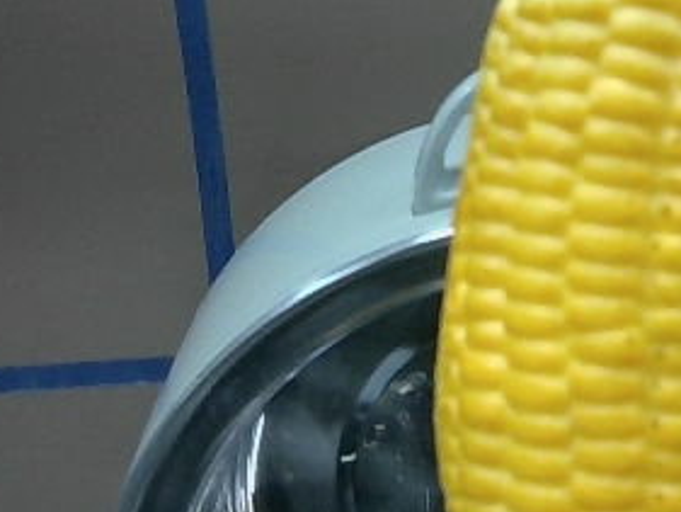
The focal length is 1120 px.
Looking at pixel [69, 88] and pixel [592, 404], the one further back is pixel [69, 88].
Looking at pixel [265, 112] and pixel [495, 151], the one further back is pixel [265, 112].
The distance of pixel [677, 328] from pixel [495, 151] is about 1 in.
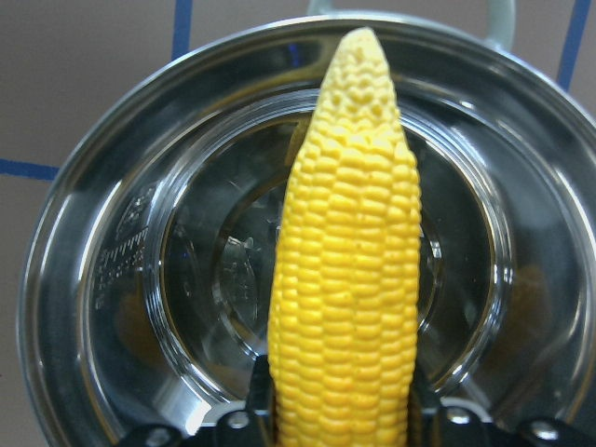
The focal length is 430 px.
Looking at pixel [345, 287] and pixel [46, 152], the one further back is pixel [46, 152].
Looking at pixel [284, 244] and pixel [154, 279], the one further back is pixel [154, 279].
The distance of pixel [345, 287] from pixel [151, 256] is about 5 in.
